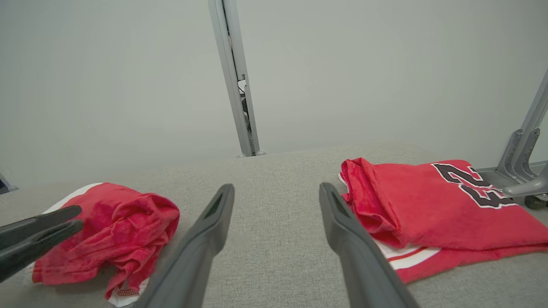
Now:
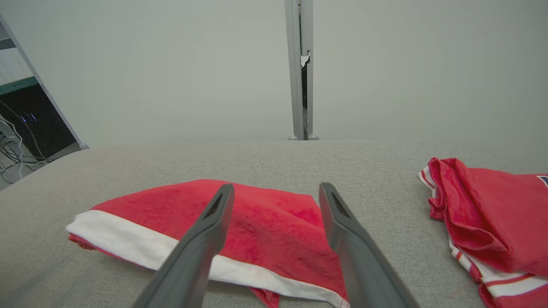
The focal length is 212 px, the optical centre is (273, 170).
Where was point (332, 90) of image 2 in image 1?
[271, 110]
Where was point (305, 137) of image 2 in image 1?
[253, 154]
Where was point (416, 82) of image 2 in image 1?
[342, 98]
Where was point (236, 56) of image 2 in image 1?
[174, 84]
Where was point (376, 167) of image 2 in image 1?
[304, 174]
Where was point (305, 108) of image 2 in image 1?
[249, 129]
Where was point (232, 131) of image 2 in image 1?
[180, 156]
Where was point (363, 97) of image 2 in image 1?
[300, 114]
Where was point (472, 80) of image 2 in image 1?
[387, 92]
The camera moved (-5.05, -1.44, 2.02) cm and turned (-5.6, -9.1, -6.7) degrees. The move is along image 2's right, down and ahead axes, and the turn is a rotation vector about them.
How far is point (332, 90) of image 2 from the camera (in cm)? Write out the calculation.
Match in image 1: (271, 110)
Lens distortion: small
Without the rotation = (271, 110) rotated by (5.6, 9.1, 6.7) degrees = (314, 88)
Disparity in x = 314 - 332 = -18 px
Pixels from centre = 314 - 273 = 41 px
Depth = (focal length × move right - pixels from centre × move ahead) / disparity = (212 × (-5.05) - 41 × 2.02) / (-18) = (-1070.6 - 82.82) / (-18) = -1153.42 / (-18) = 64.1 cm
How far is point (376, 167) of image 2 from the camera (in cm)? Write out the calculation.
Match in image 1: (304, 174)
Lens distortion: small
Without the rotation = (304, 174) rotated by (5.6, 9.1, 6.7) degrees = (340, 159)
Disparity in x = 340 - 376 = -36 px
Pixels from centre = 340 - 273 = 67 px
Depth = (focal length × move right - pixels from centre × move ahead) / disparity = (212 × (-5.05) - 67 × 2.02) / (-36) = (-1070.6 - 135.34) / (-36) = -1205.94 / (-36) = 33.5 cm
